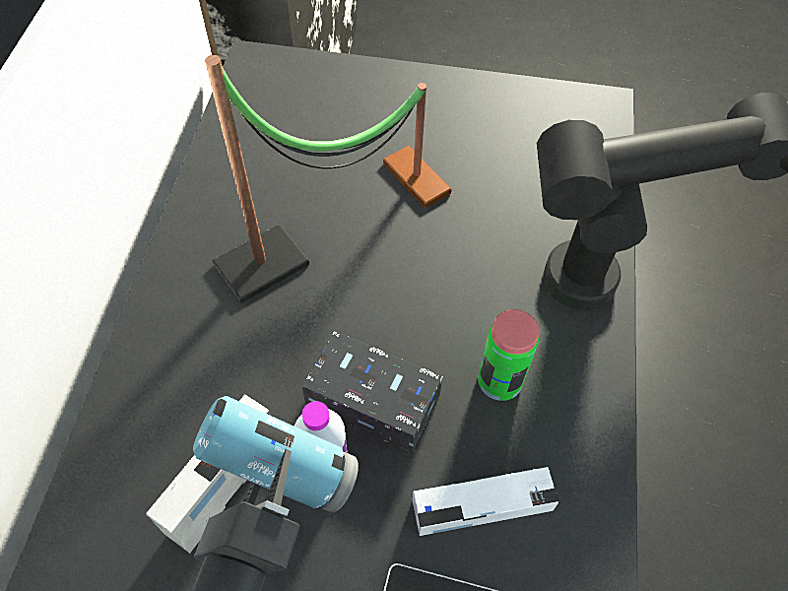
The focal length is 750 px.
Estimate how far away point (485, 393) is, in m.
1.037
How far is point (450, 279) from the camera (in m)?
1.145
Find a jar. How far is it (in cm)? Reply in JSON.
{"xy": [262, 451], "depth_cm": 70.5}
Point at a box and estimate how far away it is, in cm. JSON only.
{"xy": [373, 390], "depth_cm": 98.0}
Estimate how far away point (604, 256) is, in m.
1.037
